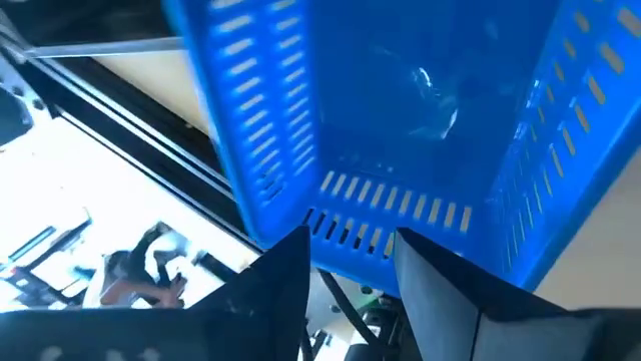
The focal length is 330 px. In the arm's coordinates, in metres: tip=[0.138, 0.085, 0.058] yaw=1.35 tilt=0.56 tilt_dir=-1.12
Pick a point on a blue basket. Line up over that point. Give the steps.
Blue basket: at (401, 110)
Where the gripper would land: (416, 124)
Offset right in the image: about -0.009 m
Offset up in the image: about 0.006 m
Image right, in the arm's axes = (cos(yaw), sin(yaw)) = (cos(1.35), sin(1.35)) = (0.219, 0.976)
Image up, in the arm's axes = (-sin(yaw), cos(yaw)) = (-0.976, 0.219)
Move = offset right * image right + offset up * image up = -0.009 * (0.219, 0.976) + 0.006 * (-0.976, 0.219) = (-0.008, -0.007) m
Target = tip + move = (0.138, 0.085) + (-0.008, -0.007) = (0.130, 0.078) m
Length of the move = sqrt((-0.008)^2 + (-0.007)^2) = 0.011 m
Lined up before moving (within 0.02 m)? 0.011 < 0.02, so yes
